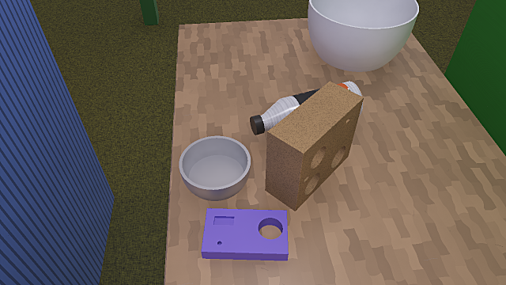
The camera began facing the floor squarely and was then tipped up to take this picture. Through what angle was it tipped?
44 deg

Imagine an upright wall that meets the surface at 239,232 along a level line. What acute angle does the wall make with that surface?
90 deg

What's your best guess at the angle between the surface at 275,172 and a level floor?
90 deg

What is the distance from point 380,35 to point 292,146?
33.8 centimetres

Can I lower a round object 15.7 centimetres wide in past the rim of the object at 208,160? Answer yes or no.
No

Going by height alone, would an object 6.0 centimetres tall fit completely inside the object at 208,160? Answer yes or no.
No

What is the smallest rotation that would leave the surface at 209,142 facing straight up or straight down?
86 deg

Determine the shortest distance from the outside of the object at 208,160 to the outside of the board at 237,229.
1.7 centimetres

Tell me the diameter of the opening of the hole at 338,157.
3.7 centimetres

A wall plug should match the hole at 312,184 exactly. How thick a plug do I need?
3.5 centimetres

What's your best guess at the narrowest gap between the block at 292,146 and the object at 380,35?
17.9 centimetres

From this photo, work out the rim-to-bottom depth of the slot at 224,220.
0.4 centimetres

